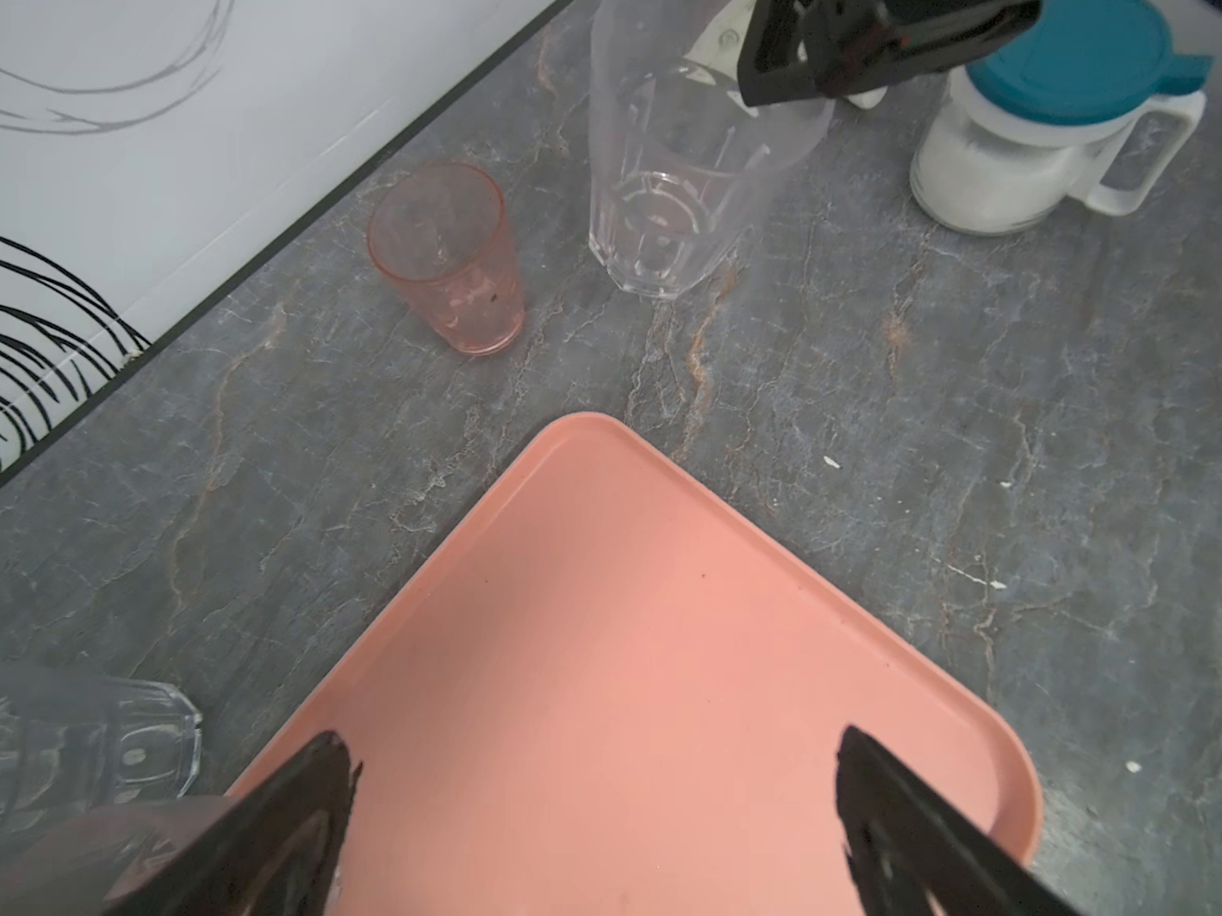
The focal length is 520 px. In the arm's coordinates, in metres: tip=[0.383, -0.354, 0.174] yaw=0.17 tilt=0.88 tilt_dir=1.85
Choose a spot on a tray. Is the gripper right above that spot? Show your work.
Tray: pixel (592, 703)
Going straight down, the gripper lands at: (639, 722)
Gap right in the picture: about -0.022 m
Gap up in the picture: about 0.008 m
Picture right, in the arm's axes = (cos(yaw), sin(yaw)) = (cos(0.17), sin(0.17)) = (0.986, 0.169)
Picture up, in the arm's axes = (-sin(yaw), cos(yaw)) = (-0.169, 0.986)
Move = gap right * picture right + gap up * picture up = -0.022 * (0.986, 0.169) + 0.008 * (-0.169, 0.986) = (-0.023, 0.004) m
New position = tip + move = (0.383, -0.354) + (-0.023, 0.004) = (0.360, -0.350) m
Length of the move = sqrt((-0.023)^2 + 0.004^2) = 0.023 m
Lined up (within 0.02 m)? 0.023 >= 0.02, so no
